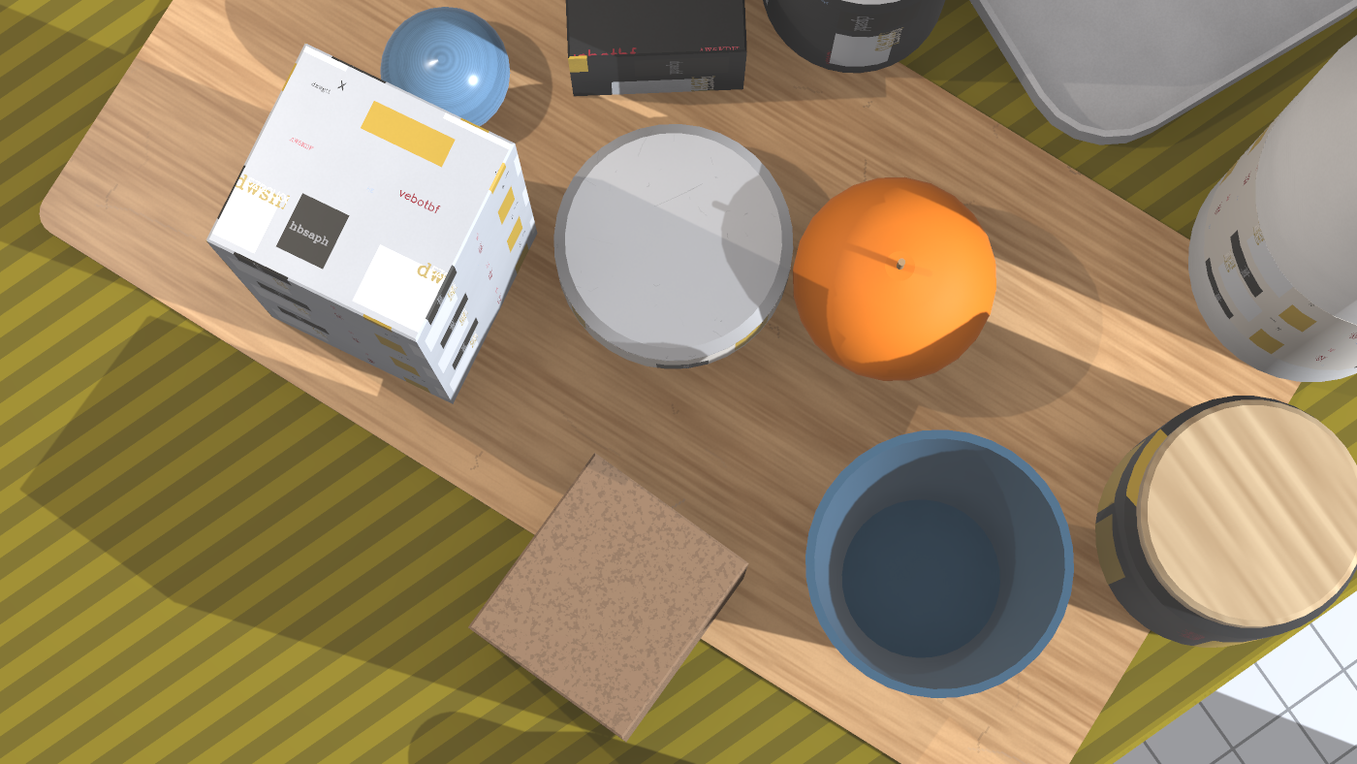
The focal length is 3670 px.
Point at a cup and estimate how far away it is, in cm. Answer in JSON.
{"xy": [939, 563], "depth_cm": 131.7}
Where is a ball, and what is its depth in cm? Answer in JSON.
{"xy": [449, 62], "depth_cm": 129.3}
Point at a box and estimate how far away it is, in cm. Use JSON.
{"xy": [378, 223], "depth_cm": 114.2}
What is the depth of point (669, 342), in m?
1.29
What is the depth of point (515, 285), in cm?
133.2
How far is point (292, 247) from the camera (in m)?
1.14
